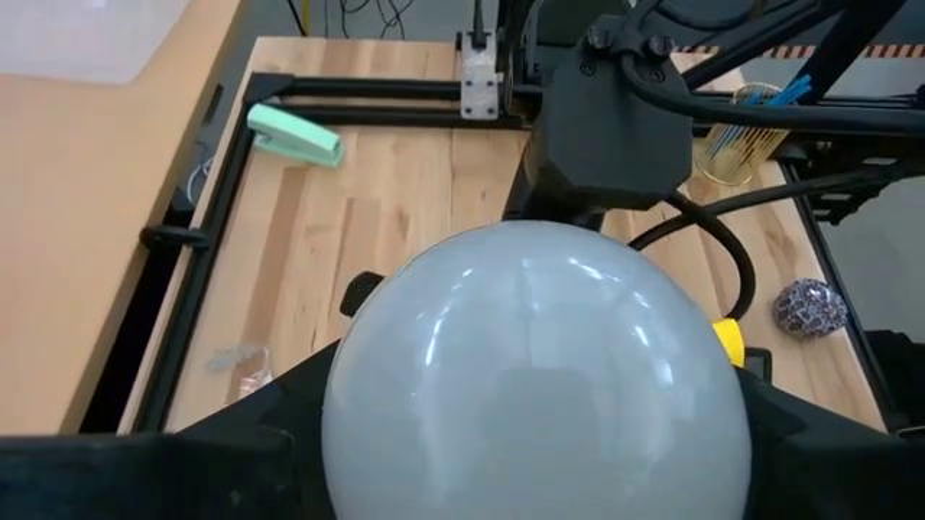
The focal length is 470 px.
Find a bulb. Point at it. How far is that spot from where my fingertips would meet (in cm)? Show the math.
Where the fingertips would meet: at (509, 346), depth ≈ 11.0 cm
Bulb: at (535, 396), depth ≈ 6.4 cm
Ahead = object depth - fingertip depth = 6.4 - 11.0 = -4.6 cm
Right of the fingertips ≈ -0.1 cm
Down from the fingertips ≈ -0.1 cm
Distance = sqrt(ahead^2 + right^2 + down^2) = sqrt((-4.6)^2 + (-0.1)^2 + (-0.1)^2) = 4.6 cm
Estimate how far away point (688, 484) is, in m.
0.06
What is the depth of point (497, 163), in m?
0.56
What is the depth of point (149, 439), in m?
0.04
